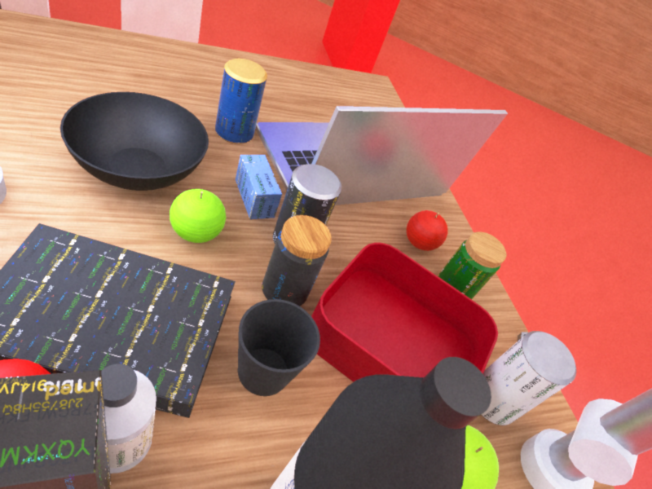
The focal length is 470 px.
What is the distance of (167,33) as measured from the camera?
2.307 metres

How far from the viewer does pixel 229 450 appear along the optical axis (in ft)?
1.555

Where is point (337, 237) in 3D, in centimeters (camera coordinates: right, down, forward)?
(1.7, -1.1, 72.1)

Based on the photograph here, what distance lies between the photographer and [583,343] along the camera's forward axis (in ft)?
6.353

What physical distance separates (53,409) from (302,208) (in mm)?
386

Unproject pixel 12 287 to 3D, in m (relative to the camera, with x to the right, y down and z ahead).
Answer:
(-0.320, 0.044, 0.484)

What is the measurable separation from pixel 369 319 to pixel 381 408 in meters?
0.381

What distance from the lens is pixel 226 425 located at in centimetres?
48.9

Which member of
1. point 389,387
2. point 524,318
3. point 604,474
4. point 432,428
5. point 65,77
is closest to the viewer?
point 432,428

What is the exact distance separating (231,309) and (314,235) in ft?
0.468

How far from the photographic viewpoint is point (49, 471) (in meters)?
0.239

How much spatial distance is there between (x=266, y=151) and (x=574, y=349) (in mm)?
1653

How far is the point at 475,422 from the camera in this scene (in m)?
0.580

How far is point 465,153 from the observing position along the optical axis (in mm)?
783

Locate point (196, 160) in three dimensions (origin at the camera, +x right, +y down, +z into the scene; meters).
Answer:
(-0.189, -0.122, 0.688)

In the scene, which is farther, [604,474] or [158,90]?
[158,90]

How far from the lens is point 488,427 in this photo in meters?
0.581

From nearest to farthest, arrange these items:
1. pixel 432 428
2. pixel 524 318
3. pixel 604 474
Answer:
1. pixel 432 428
2. pixel 604 474
3. pixel 524 318

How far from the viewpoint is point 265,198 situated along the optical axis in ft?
2.190

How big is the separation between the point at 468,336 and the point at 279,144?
0.435 m

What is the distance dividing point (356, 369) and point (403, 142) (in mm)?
336

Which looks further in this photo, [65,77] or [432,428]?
[65,77]

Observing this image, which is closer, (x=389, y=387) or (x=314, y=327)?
(x=389, y=387)
